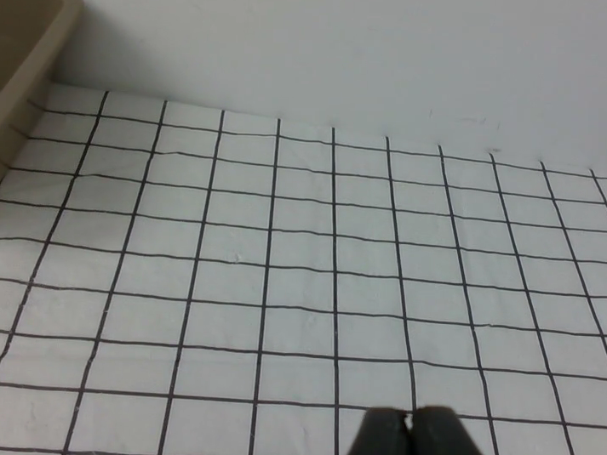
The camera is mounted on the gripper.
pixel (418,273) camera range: 22.1 inches.
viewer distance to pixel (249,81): 26.7 inches.
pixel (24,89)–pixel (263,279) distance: 7.6 inches.
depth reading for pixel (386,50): 25.4 inches.
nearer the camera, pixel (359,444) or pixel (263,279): Pixel (359,444).
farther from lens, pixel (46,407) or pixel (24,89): Pixel (24,89).
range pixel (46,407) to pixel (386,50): 15.1 inches.
